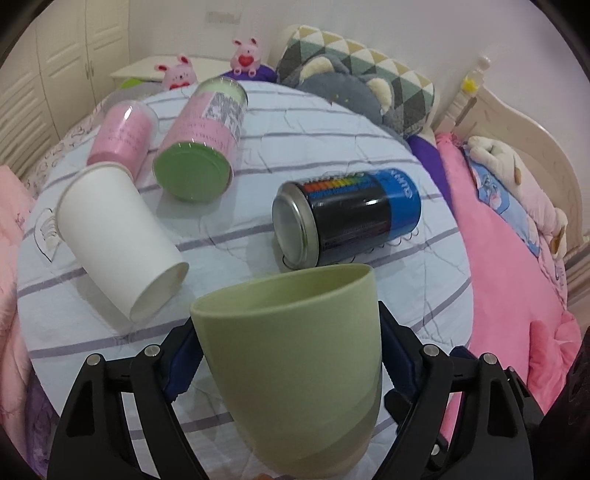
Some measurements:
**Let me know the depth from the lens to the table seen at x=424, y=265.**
I'd say 0.204 meters.

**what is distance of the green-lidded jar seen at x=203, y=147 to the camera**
Estimated at 0.139 meters.

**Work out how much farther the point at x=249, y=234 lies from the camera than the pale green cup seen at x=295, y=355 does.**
Something like 0.118 meters.

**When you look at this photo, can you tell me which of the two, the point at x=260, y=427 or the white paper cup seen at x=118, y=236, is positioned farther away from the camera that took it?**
the white paper cup seen at x=118, y=236

